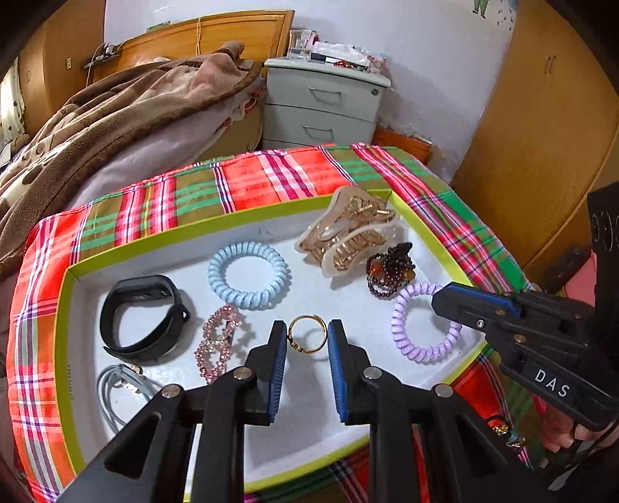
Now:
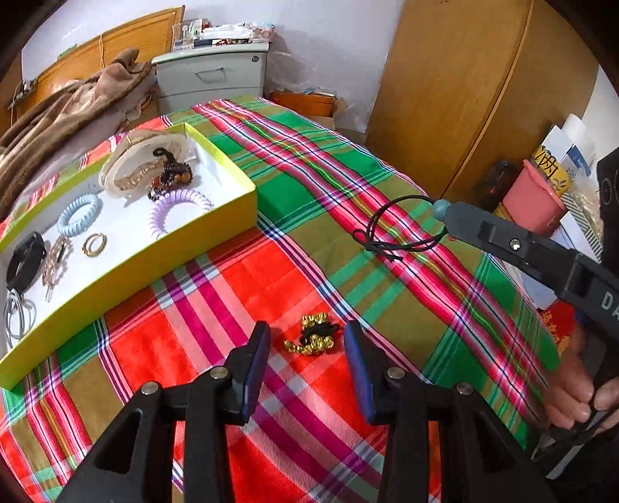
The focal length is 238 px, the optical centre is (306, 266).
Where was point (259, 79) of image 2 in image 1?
[375, 114]
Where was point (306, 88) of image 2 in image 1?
[408, 130]
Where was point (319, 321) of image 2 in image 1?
[503, 430]
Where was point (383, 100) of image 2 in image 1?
[473, 157]
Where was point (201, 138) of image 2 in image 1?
[425, 230]
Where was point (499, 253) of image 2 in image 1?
moved
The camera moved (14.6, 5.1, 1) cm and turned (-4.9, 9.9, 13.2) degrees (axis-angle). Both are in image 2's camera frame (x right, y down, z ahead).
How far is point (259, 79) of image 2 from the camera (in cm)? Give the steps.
Match in image 1: (375, 114)
Lens distortion: too large to triangulate
Estimated depth ≈ 60.3 cm
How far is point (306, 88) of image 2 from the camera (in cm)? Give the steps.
Match in image 1: (408, 130)
Lens distortion: too large to triangulate
Estimated depth ≈ 87.5 cm
